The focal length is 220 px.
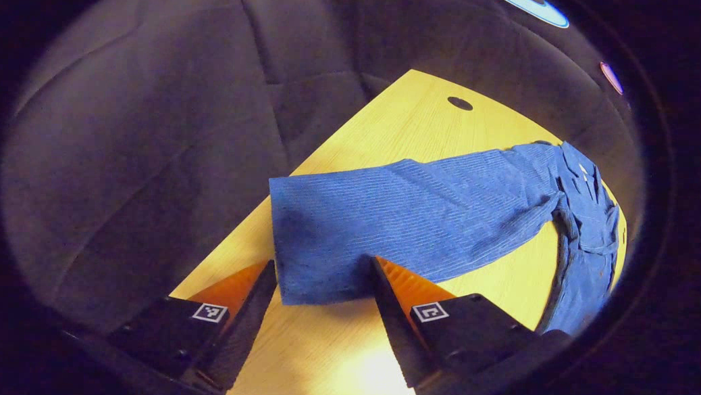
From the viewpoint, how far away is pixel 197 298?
0.08 metres

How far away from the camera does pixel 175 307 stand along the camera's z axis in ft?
0.19

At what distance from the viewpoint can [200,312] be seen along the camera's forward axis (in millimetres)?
61

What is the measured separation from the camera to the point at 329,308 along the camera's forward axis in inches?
5.86

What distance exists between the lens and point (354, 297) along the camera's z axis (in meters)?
0.15

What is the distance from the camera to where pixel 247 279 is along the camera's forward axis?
0.11 m

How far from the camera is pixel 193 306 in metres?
0.06

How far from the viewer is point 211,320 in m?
0.06

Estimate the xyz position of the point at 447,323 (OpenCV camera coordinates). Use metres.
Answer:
(0.041, 0.057, 0.066)

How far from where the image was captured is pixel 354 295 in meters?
0.15
